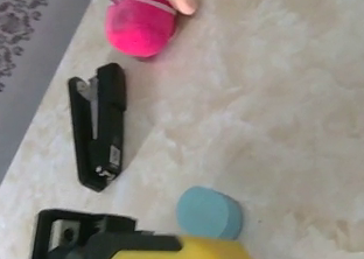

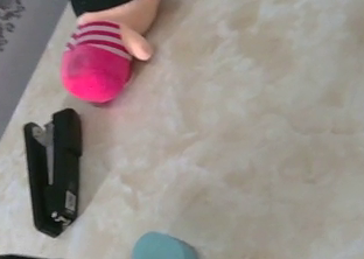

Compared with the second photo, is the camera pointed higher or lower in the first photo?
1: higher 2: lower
2: lower
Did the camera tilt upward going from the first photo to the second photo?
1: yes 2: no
1: yes
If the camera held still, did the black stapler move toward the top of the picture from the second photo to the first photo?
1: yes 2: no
1: yes
